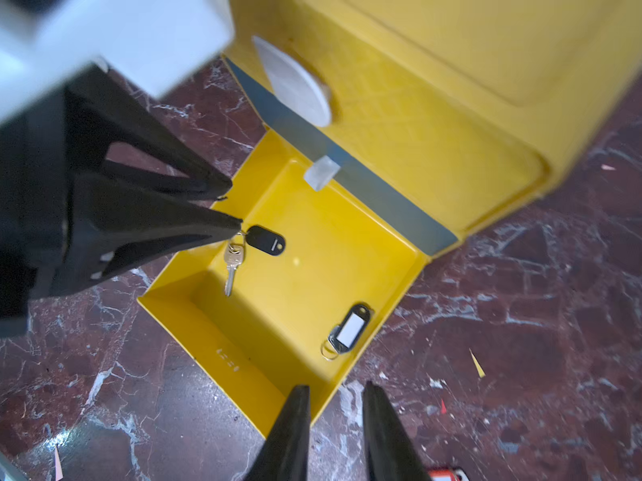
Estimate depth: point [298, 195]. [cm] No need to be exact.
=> It's 31 centimetres away.
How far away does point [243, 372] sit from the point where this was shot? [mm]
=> I'd say 262 millimetres.
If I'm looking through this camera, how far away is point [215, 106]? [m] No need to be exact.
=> About 0.36 metres.
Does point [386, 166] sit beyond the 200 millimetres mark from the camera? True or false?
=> False
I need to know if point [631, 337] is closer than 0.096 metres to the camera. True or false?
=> False
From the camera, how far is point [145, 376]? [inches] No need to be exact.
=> Point [145, 376] sits about 12 inches away.
